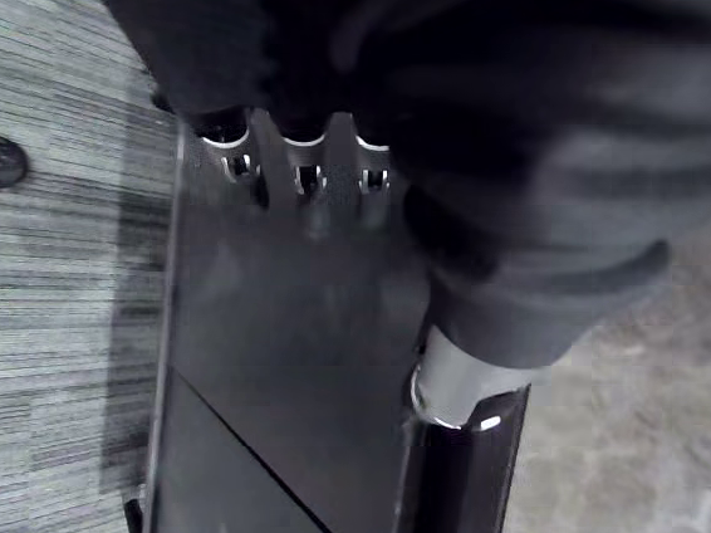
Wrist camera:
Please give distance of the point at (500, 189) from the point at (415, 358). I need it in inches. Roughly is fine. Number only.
4
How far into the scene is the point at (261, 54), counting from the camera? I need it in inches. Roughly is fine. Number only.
3
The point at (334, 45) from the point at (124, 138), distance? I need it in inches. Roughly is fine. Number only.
24
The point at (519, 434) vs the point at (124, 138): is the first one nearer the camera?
yes
